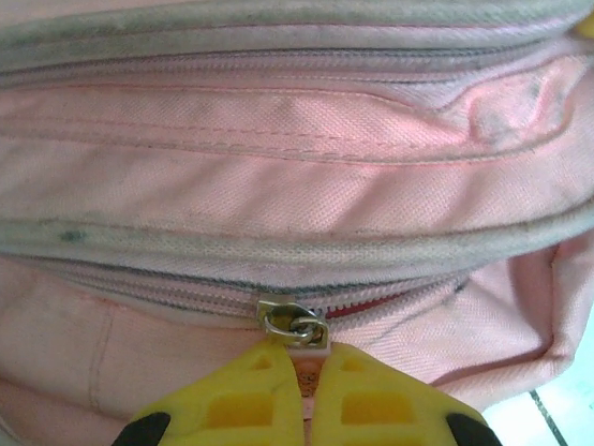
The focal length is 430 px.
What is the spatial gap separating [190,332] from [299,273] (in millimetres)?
37

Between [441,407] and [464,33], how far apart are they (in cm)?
6.9

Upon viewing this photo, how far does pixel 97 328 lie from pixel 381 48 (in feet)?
0.32

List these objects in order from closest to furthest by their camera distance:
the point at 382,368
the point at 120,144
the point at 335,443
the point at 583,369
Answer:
the point at 335,443 < the point at 382,368 < the point at 120,144 < the point at 583,369

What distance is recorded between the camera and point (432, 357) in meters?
0.11

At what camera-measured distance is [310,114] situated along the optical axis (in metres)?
0.09

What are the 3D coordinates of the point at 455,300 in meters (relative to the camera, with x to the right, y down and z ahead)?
(0.042, 0.020, 0.112)

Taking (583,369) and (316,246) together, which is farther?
(583,369)

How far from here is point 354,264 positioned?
8.6 centimetres

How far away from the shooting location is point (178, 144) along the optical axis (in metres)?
0.10

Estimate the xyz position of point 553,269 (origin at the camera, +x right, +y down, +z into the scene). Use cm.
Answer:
(7.7, 1.4, 12.7)

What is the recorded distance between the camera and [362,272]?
0.288 ft

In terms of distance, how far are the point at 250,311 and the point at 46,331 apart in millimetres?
59

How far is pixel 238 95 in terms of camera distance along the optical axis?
0.10 m

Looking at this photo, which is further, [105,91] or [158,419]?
[105,91]

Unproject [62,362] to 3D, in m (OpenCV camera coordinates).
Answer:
(-0.062, 0.037, 0.112)

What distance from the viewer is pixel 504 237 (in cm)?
8.8

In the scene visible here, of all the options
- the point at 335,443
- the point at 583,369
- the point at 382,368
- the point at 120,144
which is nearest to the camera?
the point at 335,443

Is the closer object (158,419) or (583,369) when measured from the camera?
(158,419)

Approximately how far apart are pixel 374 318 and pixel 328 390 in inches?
1.25

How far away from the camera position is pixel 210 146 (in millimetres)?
96

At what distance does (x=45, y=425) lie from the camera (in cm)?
11.9

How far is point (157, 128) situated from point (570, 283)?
12.1cm
